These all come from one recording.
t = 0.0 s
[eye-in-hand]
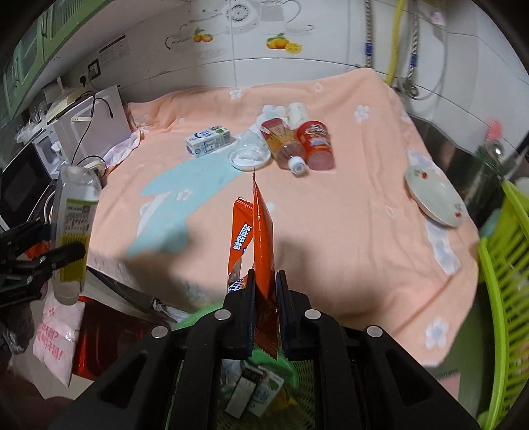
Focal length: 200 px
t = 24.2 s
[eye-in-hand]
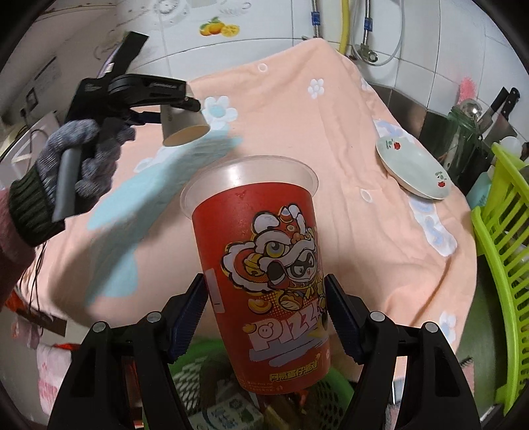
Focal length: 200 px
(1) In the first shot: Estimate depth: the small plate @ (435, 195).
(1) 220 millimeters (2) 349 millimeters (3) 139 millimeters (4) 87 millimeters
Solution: 2
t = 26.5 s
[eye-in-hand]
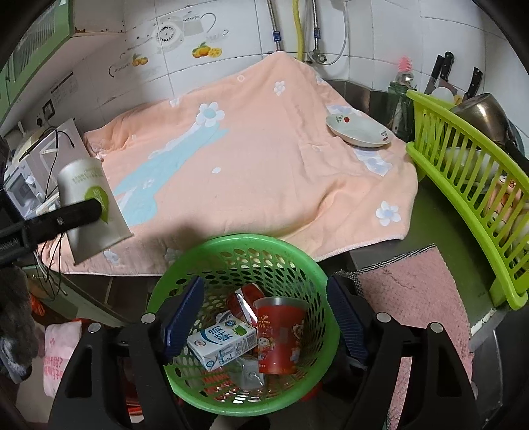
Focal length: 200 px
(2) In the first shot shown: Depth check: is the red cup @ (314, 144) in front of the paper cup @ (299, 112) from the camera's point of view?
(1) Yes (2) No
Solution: 1
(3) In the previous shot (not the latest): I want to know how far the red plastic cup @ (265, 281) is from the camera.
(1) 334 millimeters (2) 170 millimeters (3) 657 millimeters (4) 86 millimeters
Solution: 4
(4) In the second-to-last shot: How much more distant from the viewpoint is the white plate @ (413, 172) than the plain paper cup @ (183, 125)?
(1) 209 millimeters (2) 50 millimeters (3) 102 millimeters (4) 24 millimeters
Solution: 3
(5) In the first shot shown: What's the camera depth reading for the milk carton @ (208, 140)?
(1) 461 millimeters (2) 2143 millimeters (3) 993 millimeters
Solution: 1
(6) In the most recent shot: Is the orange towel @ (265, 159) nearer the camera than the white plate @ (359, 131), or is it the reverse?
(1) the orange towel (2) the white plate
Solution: 1
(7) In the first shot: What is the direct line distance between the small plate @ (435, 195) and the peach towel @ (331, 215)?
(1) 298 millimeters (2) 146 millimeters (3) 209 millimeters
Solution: 1
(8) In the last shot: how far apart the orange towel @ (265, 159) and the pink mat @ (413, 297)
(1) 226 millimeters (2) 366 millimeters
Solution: 2
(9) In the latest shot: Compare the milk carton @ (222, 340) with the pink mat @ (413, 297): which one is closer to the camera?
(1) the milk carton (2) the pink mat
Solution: 2
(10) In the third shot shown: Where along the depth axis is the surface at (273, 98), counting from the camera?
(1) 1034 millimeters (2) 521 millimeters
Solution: 2
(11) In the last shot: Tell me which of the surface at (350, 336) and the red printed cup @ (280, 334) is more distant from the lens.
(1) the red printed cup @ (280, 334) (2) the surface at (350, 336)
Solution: 1
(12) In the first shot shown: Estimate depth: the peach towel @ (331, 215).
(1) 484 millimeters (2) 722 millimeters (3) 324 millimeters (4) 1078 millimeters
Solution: 3
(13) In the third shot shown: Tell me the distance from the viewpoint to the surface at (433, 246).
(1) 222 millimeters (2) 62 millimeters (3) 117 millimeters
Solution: 1
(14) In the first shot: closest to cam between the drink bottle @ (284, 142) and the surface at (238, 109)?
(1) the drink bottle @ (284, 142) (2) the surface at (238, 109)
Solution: 1
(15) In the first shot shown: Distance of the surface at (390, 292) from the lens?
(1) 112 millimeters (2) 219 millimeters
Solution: 2
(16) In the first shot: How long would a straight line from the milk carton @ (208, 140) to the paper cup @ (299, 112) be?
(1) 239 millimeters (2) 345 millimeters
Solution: 1
